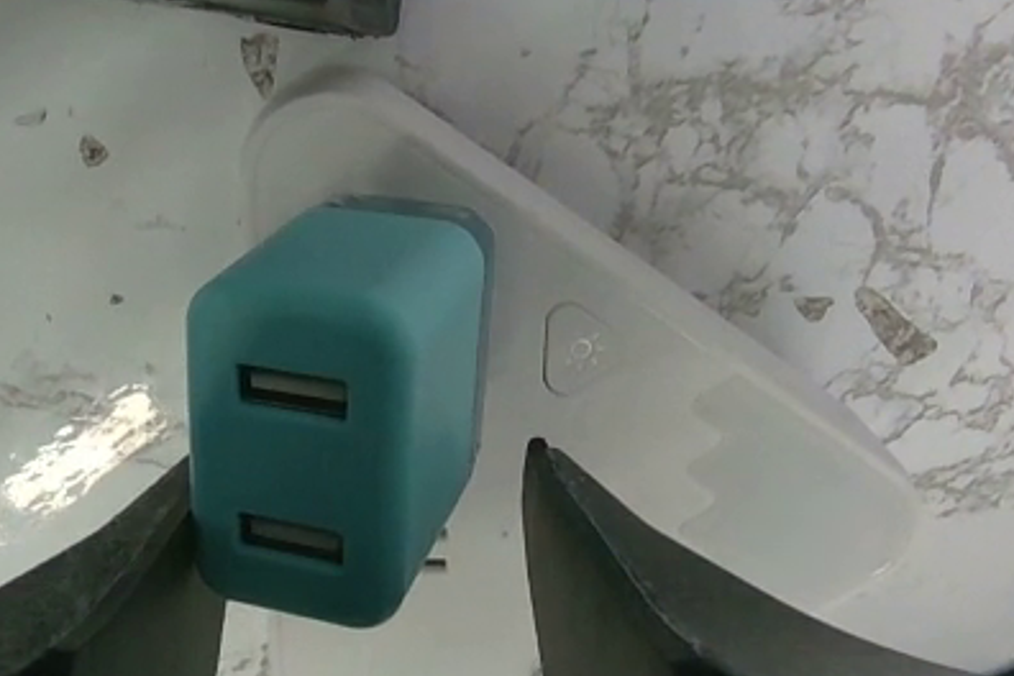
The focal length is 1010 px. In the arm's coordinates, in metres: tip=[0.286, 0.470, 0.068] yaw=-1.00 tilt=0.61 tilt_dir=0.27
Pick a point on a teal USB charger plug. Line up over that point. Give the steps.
Teal USB charger plug: at (339, 341)
Going straight down, the gripper lands at: (376, 472)
Error right in the image ~ -0.010 m
Error up in the image ~ 0.031 m
Image right, in the arm's axes = (cos(yaw), sin(yaw)) = (cos(-1.00), sin(-1.00)) = (0.540, -0.841)
Image up, in the arm's axes = (-sin(yaw), cos(yaw)) = (0.841, 0.540)
Move = error right * image right + error up * image up = -0.010 * (0.540, -0.841) + 0.031 * (0.841, 0.540) = (0.021, 0.025) m
Target = tip + move = (0.286, 0.470) + (0.021, 0.025) = (0.307, 0.495) m
Length of the move = sqrt(0.021**2 + 0.025**2) = 0.033 m
Lined up before the move (within 0.02 m)? 0.033 >= 0.02, so no
